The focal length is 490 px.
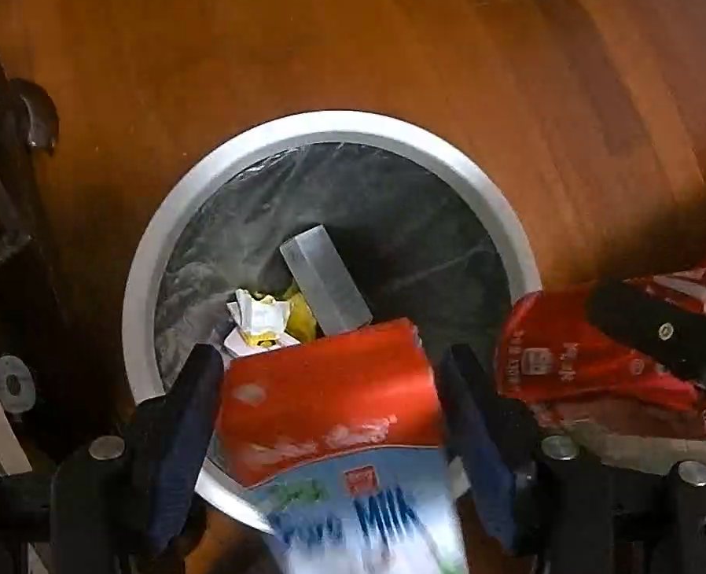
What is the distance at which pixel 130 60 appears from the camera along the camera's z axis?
1.600 feet

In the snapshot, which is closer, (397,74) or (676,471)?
(676,471)

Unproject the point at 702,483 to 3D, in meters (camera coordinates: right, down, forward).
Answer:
(0.066, 0.039, 0.068)

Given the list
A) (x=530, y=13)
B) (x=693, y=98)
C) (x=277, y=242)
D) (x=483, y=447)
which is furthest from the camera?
(x=693, y=98)

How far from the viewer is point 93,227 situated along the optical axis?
476 millimetres

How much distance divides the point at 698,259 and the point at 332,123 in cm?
77.4

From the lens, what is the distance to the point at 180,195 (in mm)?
244

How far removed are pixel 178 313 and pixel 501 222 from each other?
21.3 centimetres

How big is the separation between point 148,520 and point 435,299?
13.25 inches

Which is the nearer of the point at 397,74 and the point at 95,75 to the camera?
the point at 95,75

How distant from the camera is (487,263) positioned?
317mm

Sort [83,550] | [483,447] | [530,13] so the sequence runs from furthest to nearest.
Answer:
[530,13] → [483,447] → [83,550]

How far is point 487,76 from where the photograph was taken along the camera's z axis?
60.3 cm

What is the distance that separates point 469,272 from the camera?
33.6cm

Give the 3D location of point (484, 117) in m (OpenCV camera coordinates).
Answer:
(0.178, -0.221, 0.599)

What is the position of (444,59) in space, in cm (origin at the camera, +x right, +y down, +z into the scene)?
(12.7, -30.1, 58.8)

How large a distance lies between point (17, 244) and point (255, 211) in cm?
25.5

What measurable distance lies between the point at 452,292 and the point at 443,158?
0.117 metres

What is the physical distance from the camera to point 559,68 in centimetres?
63.8

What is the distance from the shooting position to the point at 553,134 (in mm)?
627

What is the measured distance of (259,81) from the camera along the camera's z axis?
0.527 metres

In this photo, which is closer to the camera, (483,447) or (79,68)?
(483,447)

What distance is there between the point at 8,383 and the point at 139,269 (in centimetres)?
24.9
